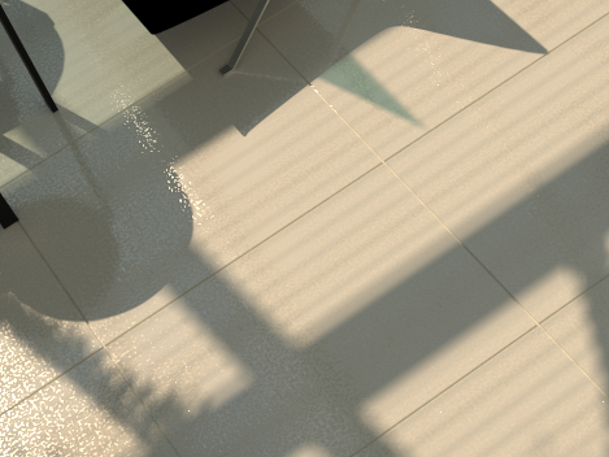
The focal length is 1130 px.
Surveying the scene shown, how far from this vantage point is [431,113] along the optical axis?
158 inches

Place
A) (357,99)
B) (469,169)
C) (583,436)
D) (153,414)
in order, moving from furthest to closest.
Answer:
(357,99) > (469,169) > (153,414) > (583,436)

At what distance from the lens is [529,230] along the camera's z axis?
12.1ft

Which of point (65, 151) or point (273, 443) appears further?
point (65, 151)

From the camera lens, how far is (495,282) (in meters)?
3.59

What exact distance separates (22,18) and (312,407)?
2.11m

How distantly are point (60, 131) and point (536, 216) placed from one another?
177 cm

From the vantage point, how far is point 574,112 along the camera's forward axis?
3906mm

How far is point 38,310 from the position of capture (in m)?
3.82

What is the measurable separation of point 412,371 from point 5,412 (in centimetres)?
132

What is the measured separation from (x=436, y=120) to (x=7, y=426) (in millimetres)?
1777

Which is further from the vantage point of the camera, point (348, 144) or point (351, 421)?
point (348, 144)

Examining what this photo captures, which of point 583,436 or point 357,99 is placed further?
point 357,99

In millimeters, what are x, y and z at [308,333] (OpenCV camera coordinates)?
(13, 335, 3597)

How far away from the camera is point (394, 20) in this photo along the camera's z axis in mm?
4276

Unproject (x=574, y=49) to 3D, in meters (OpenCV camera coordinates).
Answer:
(0.95, -0.62, 4.06)

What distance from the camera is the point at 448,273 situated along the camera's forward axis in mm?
3636

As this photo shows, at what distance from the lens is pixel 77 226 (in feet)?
13.1

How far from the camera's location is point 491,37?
4.15 metres

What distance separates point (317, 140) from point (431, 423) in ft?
3.81

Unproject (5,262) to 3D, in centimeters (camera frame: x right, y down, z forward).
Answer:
(-103, 12, 396)

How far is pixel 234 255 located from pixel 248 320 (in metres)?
0.26

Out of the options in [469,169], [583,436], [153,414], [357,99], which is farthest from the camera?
[357,99]
